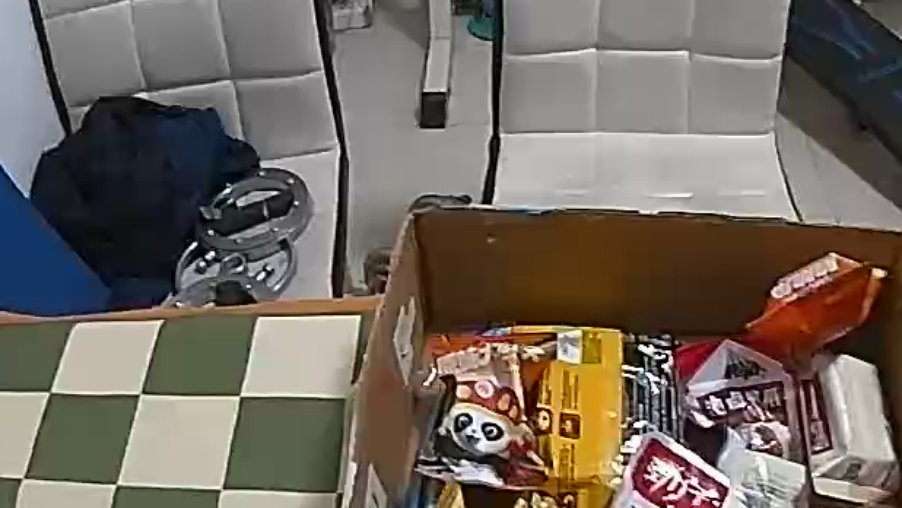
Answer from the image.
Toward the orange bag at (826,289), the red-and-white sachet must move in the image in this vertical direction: up.
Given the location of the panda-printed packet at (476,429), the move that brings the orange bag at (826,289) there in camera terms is 21.6 centimetres to the left, 8.4 centimetres down and 1.8 centimetres back.
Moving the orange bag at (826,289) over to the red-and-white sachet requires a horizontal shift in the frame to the left.
